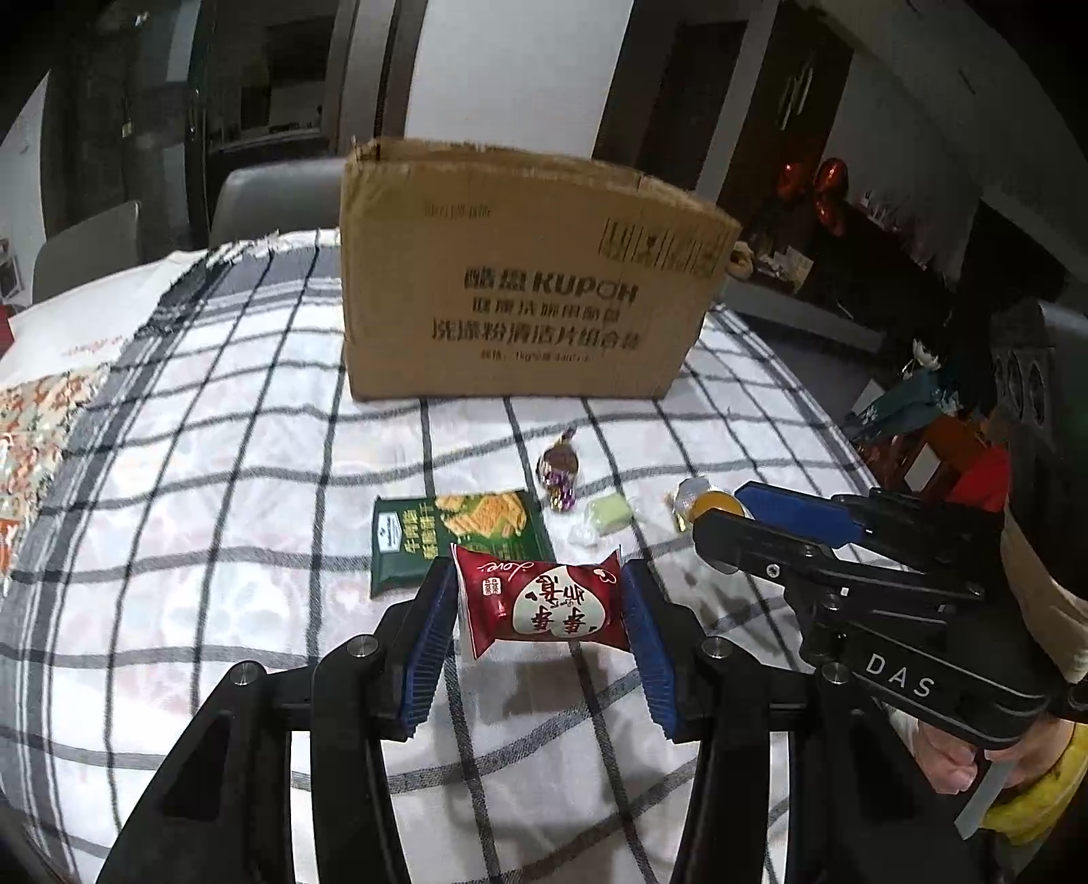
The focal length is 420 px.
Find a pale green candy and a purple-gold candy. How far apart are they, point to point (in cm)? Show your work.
Pale green candy: at (607, 512), depth ≈ 22.0 cm
Purple-gold candy: at (559, 473), depth ≈ 22.5 cm
Offset across the image ≈ 3.3 cm
Depth offset = 22.5 - 22.0 = 0.5 cm
Total distance = √(offset across the image² + depth offset²) = √(3.3² + 0.5²) = 3.3 cm
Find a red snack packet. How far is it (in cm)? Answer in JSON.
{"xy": [541, 606], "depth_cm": 10.7}
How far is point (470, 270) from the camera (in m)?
0.202
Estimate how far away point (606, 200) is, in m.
0.184
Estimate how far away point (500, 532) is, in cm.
19.7
